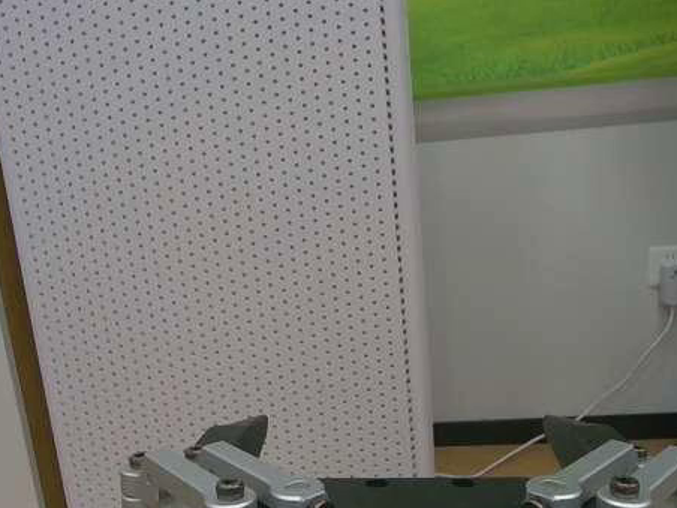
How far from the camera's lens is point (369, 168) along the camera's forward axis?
2.475ft

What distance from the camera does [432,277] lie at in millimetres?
1290

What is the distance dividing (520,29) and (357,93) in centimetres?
62.4

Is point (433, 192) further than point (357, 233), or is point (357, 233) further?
point (433, 192)

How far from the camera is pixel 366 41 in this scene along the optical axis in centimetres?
73.4

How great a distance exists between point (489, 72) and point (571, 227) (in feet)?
1.20

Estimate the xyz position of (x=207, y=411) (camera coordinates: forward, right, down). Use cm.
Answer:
(83.3, -18.4, 22.3)

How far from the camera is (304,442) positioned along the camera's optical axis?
0.82 metres

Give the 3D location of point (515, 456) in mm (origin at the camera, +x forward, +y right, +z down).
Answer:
(1253, 392, 446)

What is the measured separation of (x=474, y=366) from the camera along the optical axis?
4.288ft

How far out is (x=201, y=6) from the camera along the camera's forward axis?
2.485 feet

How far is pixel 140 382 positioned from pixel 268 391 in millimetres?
186

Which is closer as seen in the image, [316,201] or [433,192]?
[316,201]

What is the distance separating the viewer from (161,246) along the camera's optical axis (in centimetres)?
80.9

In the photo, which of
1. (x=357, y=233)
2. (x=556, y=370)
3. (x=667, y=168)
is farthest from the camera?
(x=556, y=370)

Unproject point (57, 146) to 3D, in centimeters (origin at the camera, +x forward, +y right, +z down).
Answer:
(81.1, -36.9, -14.1)

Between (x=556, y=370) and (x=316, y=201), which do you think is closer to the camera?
(x=316, y=201)

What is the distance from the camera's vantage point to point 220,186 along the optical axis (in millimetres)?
786

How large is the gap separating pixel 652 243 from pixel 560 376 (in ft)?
1.14

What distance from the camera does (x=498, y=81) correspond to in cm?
121.7

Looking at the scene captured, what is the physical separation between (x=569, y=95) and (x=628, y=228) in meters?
0.30

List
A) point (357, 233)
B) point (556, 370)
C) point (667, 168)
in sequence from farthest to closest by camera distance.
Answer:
point (556, 370), point (667, 168), point (357, 233)

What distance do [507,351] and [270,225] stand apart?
2.412ft
